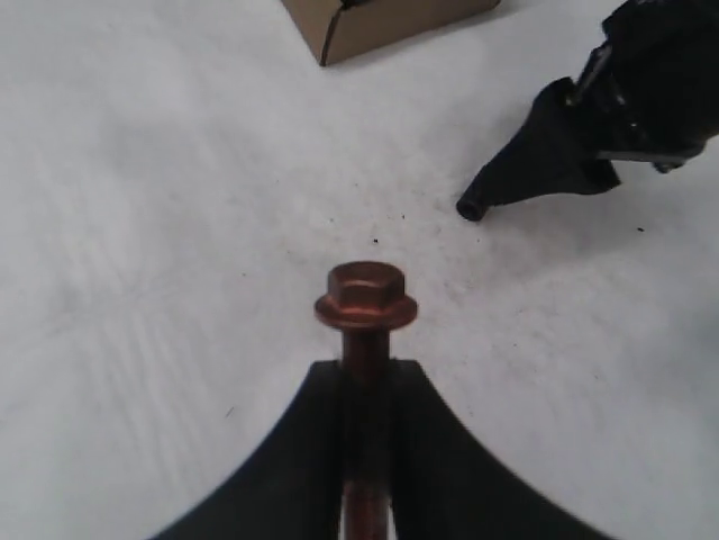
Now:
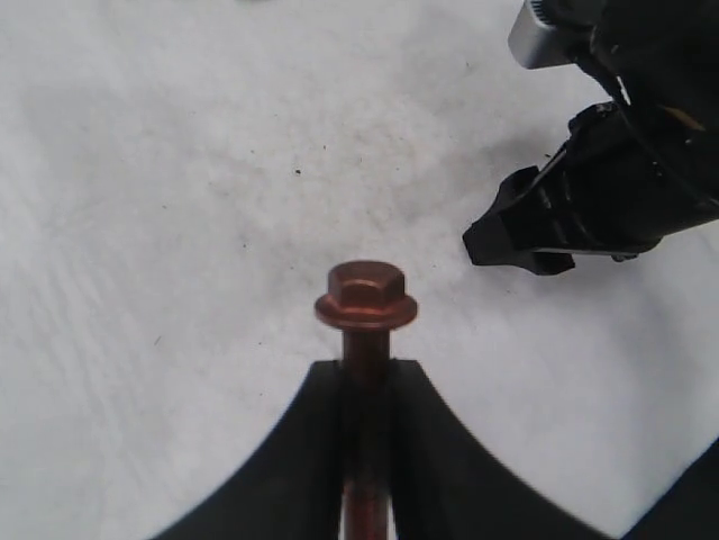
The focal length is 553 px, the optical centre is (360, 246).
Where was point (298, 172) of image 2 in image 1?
[376, 241]
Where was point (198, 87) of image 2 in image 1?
[282, 156]
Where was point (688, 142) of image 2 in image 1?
moved
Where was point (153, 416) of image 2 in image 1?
hidden
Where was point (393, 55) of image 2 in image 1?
[476, 124]
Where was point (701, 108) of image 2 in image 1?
moved
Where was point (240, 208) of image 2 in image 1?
[317, 277]
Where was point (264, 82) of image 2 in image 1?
[346, 151]
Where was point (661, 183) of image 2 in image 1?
moved
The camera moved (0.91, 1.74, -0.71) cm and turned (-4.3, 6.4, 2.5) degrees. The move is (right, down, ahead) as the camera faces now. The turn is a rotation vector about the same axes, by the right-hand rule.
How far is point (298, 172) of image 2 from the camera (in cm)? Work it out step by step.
Match in image 1: (376, 241)
Lens distortion: small
With the camera's turn undone = (376, 241) rotated by (4.3, -6.4, -2.5) degrees = (313, 200)
Parallax in y = 200 - 172 = 28 px
Pixels from centre = 200 - 246 = -46 px
Depth = (focal length * move down - pixels from centre * move ahead) / parallax = (553 * 1.74 - (-46) * (-0.71)) / 28 = (962.22 - 32.66) / 28 = 929.56 / 28 = 33.2 cm
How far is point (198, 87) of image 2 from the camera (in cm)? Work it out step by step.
Match in image 1: (282, 156)
Lens distortion: small
With the camera's turn undone = (282, 156) rotated by (4.3, -6.4, -2.5) degrees = (211, 115)
Parallax in y = 115 - 87 = 28 px
Pixels from centre = 115 - 246 = -131 px
Depth = (focal length * move down - pixels from centre * move ahead) / parallax = (553 * 1.74 - (-131) * (-0.71)) / 28 = (962.22 - 93.01) / 28 = 869.21 / 28 = 31.0 cm
